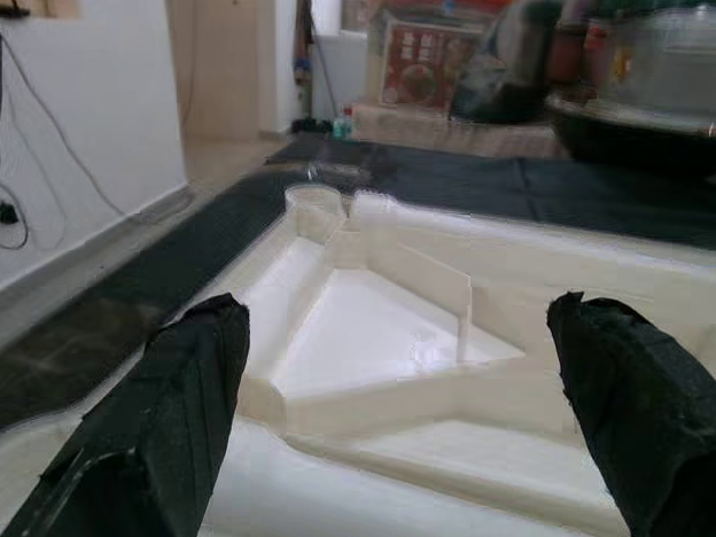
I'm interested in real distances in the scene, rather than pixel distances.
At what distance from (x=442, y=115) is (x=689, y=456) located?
1079 millimetres

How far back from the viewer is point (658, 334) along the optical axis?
8.0 cm

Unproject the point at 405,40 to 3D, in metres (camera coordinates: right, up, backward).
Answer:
(0.107, 0.515, -1.033)

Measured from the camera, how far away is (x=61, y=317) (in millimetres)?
295

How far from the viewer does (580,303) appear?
0.092 metres

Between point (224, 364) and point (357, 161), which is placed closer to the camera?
point (224, 364)

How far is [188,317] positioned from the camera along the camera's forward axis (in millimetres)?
90

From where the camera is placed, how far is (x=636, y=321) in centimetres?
8.3

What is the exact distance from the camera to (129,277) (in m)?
0.343

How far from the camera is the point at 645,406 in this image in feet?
0.232

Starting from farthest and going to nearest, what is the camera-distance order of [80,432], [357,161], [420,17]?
[420,17] → [357,161] → [80,432]

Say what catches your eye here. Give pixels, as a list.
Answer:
- ribbed underside (372, 327)

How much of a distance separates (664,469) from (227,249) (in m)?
0.355

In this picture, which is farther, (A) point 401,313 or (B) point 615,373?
(A) point 401,313

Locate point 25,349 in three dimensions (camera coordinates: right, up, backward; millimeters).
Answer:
(-193, -47, -266)

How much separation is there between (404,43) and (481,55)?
175mm

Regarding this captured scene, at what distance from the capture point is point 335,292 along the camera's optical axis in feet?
1.010

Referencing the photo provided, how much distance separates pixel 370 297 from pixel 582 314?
0.714 ft
